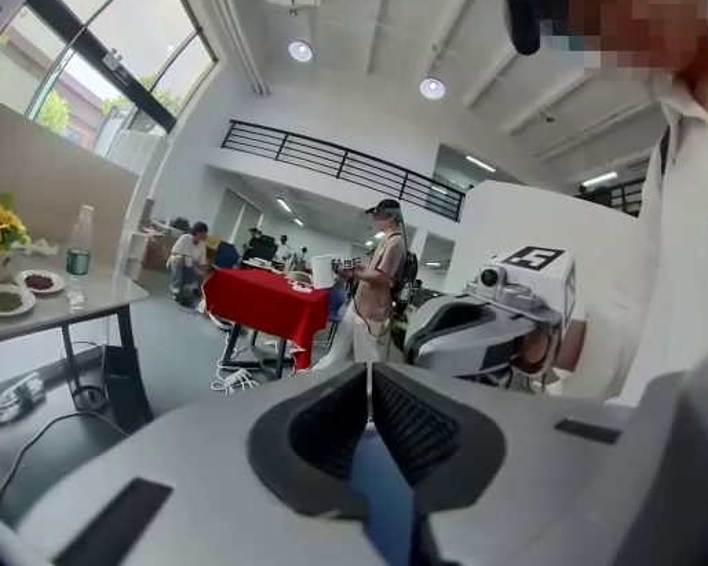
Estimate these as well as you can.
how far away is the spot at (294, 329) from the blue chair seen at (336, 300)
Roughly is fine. approximately 5 feet
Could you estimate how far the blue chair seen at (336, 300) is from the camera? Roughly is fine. approximately 9 feet
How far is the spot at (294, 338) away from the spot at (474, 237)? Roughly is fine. approximately 13 feet
